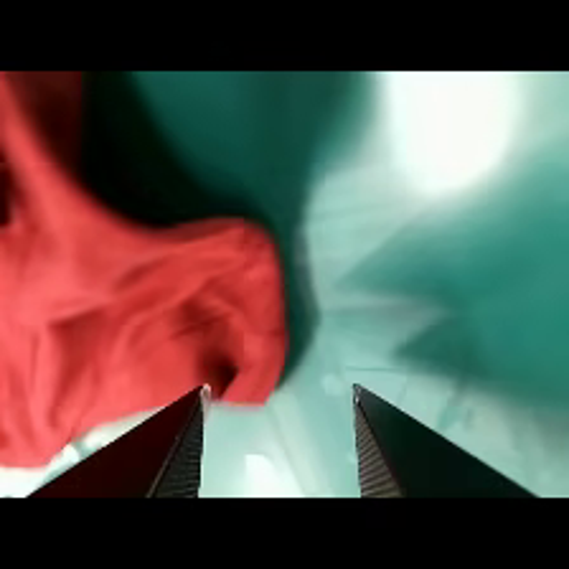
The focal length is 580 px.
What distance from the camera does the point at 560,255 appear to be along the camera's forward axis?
148 mm

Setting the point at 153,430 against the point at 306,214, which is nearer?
the point at 153,430

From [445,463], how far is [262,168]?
0.366 ft

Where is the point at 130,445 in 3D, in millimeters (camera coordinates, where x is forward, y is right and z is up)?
(126, -25, -28)

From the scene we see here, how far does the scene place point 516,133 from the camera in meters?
0.142

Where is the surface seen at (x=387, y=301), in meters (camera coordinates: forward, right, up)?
(0.184, 0.044, 0.005)

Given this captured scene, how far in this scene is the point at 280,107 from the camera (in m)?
0.175

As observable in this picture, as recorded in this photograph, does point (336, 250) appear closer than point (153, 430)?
No

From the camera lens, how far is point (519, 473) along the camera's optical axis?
185mm

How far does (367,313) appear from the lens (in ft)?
0.625

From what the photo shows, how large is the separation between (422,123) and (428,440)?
0.083m

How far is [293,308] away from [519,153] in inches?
3.53

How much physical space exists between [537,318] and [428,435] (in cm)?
5.6

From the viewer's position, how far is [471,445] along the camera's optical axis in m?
0.190

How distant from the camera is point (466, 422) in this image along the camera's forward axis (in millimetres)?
188

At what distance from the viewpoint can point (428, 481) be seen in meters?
0.109

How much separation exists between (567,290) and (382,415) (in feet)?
0.195

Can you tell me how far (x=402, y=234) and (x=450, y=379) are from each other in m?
0.049

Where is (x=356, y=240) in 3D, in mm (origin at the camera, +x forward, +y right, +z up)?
(180, 34, 24)

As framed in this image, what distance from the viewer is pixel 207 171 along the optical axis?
201 mm
